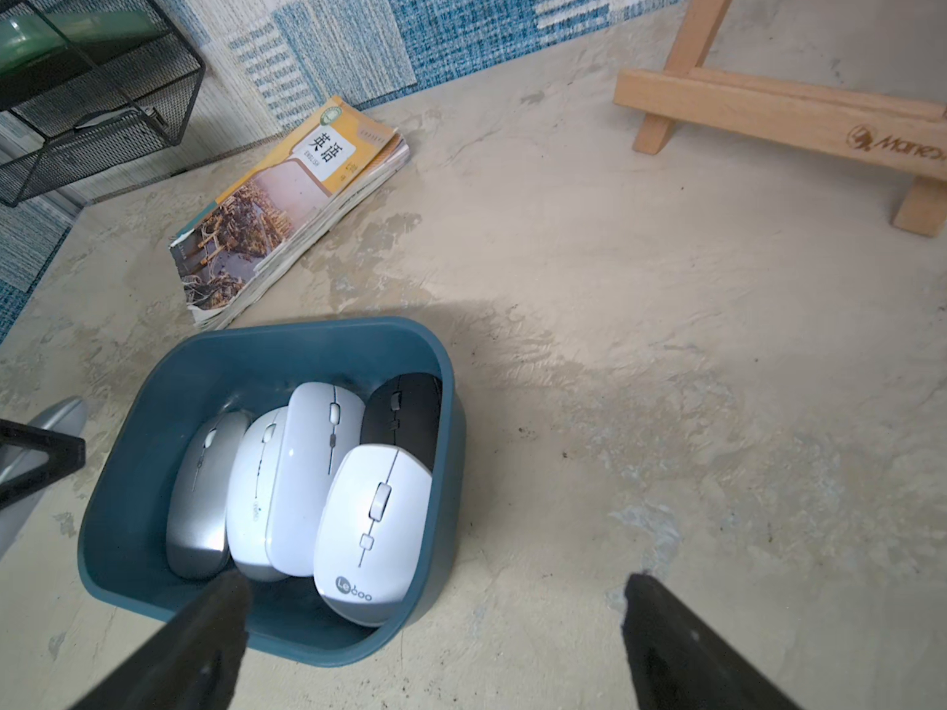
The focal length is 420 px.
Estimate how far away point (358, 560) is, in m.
0.206
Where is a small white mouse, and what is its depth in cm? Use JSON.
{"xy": [378, 501], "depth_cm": 20.5}
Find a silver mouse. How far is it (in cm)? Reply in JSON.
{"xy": [197, 542], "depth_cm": 28.5}
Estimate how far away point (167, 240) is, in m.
0.541
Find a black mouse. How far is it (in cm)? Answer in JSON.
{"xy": [402, 411], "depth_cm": 26.2}
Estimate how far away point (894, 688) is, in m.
0.161
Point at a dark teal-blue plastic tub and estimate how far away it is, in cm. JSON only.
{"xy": [230, 370], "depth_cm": 33.4}
